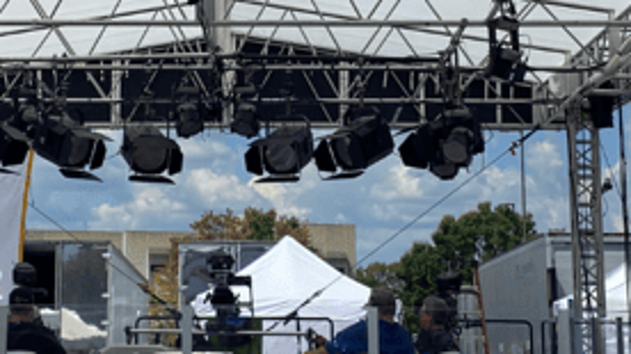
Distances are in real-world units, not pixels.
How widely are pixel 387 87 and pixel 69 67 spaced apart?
16.7 ft

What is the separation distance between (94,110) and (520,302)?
751 cm

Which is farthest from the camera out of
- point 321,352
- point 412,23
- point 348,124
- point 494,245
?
point 494,245

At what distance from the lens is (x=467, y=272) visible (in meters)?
46.6

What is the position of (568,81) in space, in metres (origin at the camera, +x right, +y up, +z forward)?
(3.37, 1.29, 17.23)

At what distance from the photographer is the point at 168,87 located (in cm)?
1897

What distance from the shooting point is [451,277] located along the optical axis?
47.0 ft

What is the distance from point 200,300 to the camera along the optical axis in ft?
65.4

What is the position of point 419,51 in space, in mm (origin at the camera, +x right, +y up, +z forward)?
(1451, 1767, 17855)

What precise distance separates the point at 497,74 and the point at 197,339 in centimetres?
413

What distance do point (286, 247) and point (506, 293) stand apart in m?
4.31

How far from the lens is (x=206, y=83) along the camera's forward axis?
19.0m

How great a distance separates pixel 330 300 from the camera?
76.8ft

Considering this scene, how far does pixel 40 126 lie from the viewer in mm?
15780

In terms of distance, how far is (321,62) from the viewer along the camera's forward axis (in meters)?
16.9

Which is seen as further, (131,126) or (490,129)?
(490,129)

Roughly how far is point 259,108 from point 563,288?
221 inches

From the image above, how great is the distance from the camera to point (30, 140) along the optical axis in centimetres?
1579

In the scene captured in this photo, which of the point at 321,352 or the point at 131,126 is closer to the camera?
the point at 321,352

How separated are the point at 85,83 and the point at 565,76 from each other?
24.4 ft

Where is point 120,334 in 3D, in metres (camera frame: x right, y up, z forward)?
(-3.46, -2.79, 22.18)

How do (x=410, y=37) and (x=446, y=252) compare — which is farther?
(x=446, y=252)

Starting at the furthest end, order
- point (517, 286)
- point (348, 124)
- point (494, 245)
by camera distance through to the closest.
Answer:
point (494, 245) > point (517, 286) > point (348, 124)
